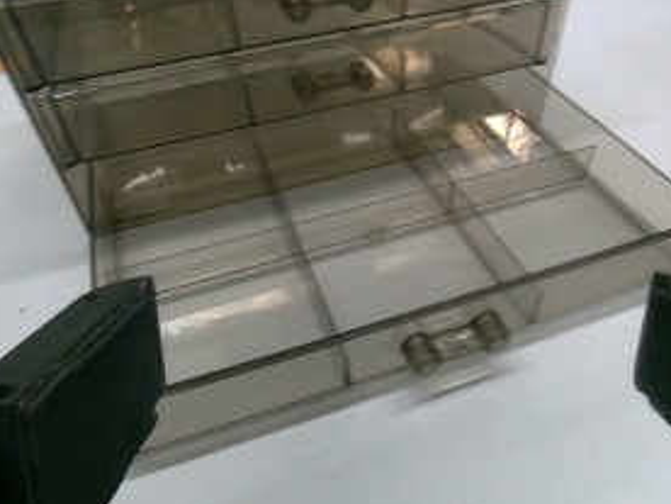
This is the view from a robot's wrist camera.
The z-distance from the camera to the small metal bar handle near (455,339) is 7 inches.
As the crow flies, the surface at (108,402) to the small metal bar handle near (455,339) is 5 inches.
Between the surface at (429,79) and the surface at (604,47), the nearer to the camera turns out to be the surface at (429,79).
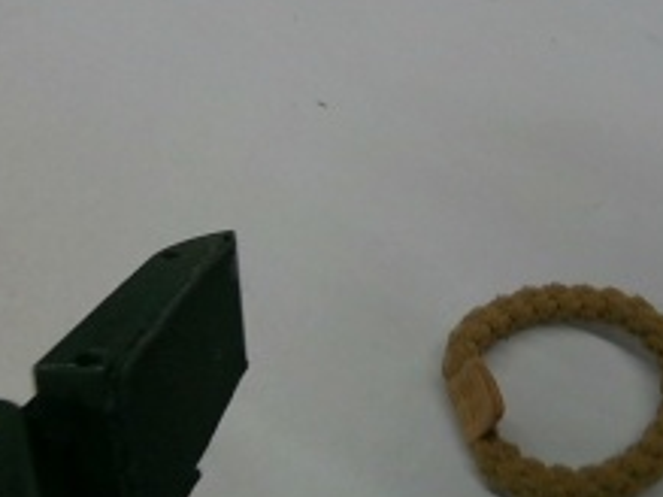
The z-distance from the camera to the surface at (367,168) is 8 inches.
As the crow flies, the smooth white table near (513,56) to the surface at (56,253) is 6 inches.
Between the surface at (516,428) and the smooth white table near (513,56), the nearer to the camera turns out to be the surface at (516,428).
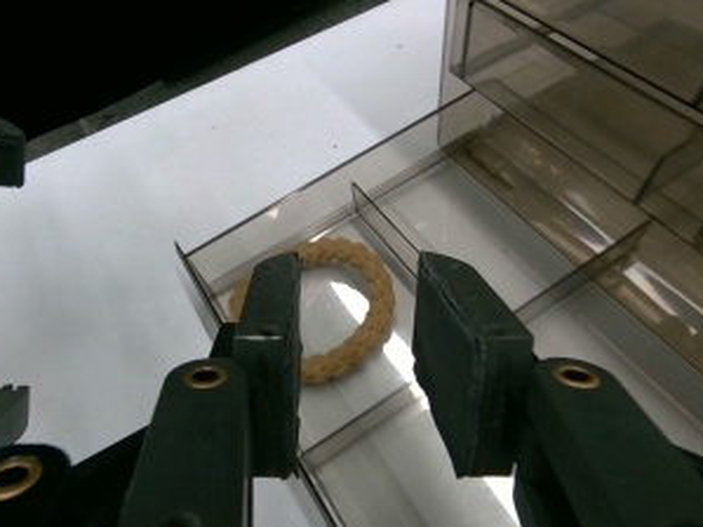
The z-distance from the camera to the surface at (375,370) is 7 inches.
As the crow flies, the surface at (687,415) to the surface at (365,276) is 4 inches.
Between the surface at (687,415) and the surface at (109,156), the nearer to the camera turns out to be the surface at (687,415).
